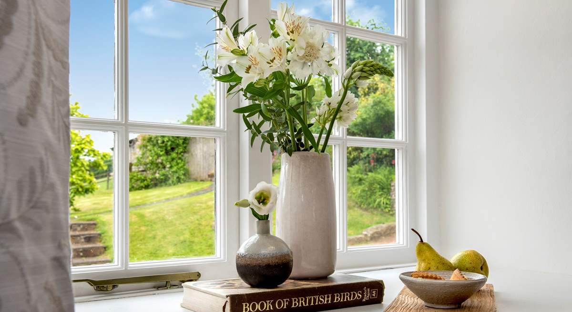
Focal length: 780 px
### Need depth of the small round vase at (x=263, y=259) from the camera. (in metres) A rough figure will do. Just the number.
1.1

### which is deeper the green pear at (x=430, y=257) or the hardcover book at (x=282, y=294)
green pear

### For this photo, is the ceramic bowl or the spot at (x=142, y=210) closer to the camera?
ceramic bowl

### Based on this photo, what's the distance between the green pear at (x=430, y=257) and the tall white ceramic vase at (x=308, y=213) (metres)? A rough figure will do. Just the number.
0.2

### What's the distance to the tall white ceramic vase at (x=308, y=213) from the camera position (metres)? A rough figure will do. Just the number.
1.2

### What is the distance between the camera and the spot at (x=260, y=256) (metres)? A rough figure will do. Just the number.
1.1

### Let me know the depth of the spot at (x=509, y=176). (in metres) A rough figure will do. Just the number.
1.6

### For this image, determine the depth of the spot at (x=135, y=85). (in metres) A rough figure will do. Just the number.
1.4

